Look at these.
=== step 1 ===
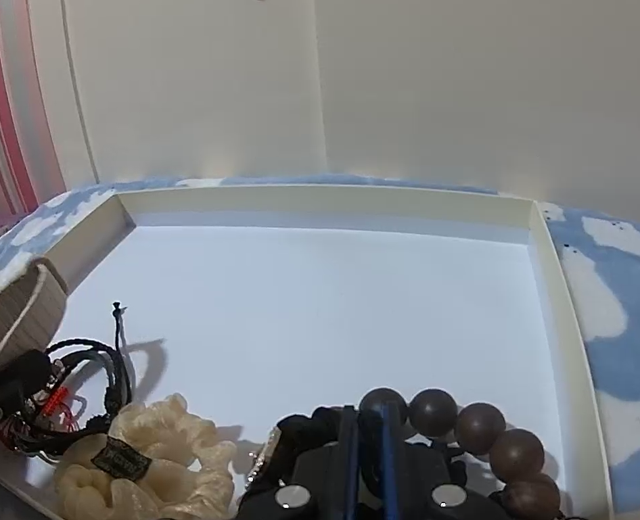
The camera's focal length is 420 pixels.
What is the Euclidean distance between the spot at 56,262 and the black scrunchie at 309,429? 24.3 cm
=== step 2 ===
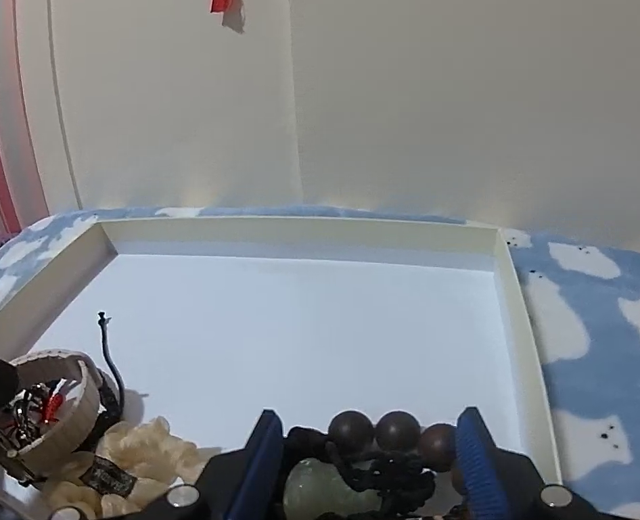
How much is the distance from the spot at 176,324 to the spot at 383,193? 21.1 cm
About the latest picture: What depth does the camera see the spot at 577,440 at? 15.1 cm
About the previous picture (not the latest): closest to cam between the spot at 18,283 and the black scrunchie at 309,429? the black scrunchie at 309,429
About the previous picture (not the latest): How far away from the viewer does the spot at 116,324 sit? 23.0 cm
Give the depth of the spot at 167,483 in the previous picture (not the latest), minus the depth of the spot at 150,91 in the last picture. -26.2 cm
